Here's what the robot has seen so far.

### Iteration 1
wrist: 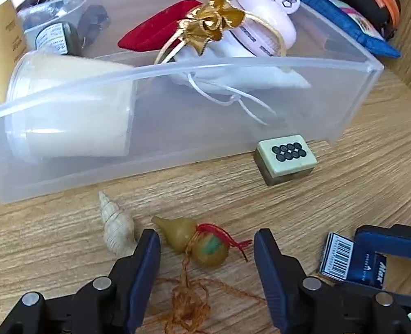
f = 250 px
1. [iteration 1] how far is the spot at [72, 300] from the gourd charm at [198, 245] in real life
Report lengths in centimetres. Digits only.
6.1
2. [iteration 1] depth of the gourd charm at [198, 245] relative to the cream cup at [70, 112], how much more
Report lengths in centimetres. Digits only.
2.0

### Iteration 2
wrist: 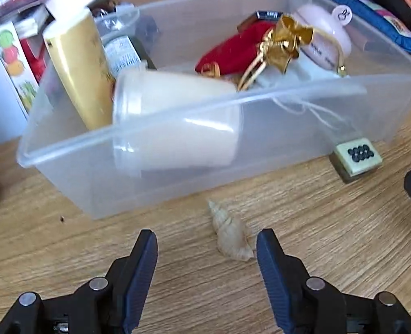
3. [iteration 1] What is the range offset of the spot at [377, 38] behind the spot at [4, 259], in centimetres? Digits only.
13.2
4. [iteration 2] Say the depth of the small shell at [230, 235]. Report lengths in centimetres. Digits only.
13.9
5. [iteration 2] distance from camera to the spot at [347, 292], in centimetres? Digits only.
11.5
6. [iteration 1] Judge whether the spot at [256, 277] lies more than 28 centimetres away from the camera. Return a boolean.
false
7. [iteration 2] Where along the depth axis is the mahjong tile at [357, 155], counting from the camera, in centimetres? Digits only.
15.3
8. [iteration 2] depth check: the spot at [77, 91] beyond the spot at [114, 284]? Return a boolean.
true
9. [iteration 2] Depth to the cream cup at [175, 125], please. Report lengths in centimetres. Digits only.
10.1
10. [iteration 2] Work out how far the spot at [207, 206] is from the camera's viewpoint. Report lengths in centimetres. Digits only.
15.4
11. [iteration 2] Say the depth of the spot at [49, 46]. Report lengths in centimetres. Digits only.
9.8
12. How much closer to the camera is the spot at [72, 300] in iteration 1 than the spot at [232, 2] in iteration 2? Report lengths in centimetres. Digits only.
13.1
